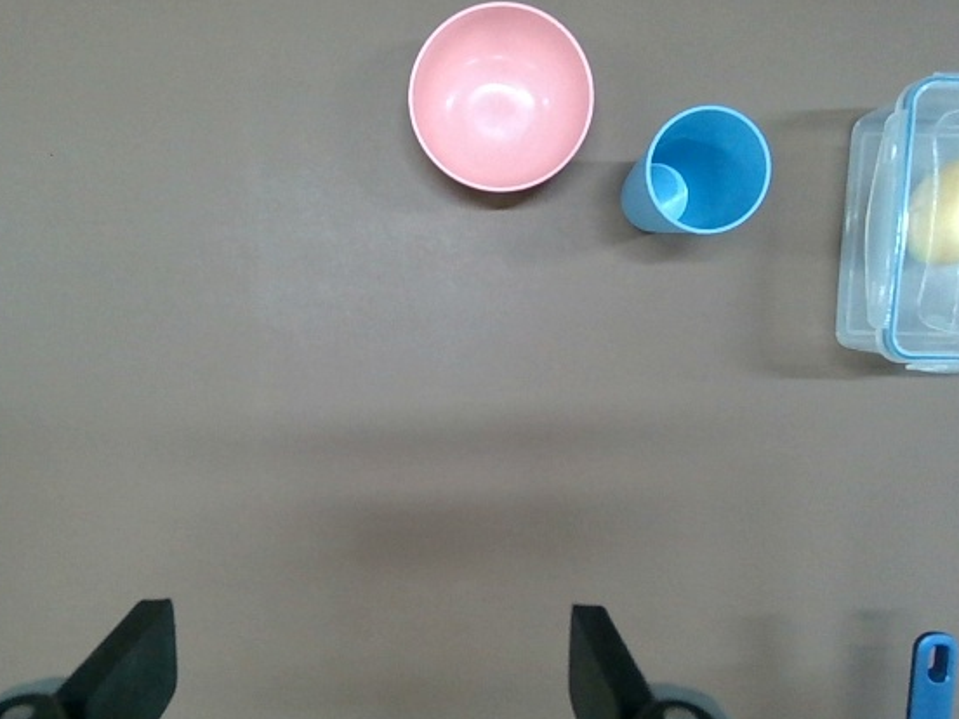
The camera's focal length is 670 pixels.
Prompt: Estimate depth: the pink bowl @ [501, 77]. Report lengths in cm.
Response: 52.0

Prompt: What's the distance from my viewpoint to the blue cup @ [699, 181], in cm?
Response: 51.6

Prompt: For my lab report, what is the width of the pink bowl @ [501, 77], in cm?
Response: 13.1

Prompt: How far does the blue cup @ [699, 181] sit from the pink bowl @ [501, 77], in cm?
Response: 17.3

